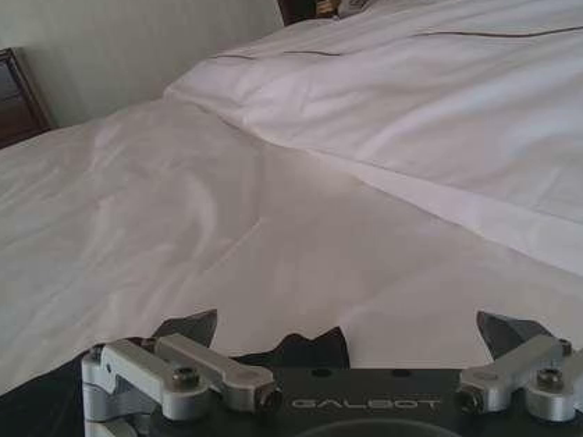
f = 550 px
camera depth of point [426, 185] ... 0.429 meters
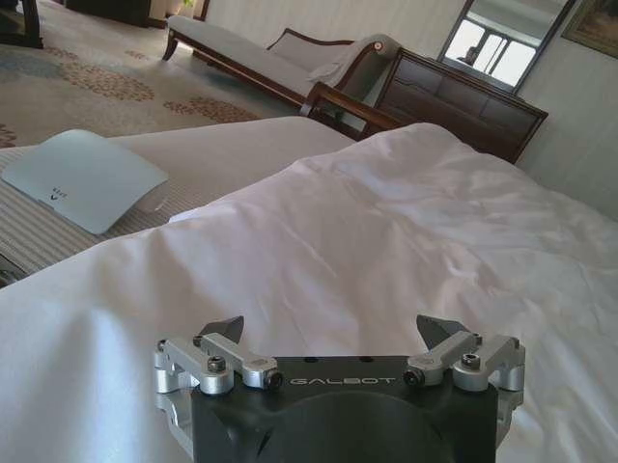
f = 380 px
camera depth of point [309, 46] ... 3.283 meters
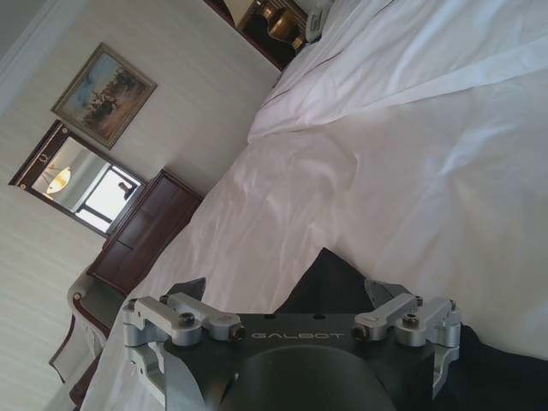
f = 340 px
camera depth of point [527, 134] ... 0.318 meters
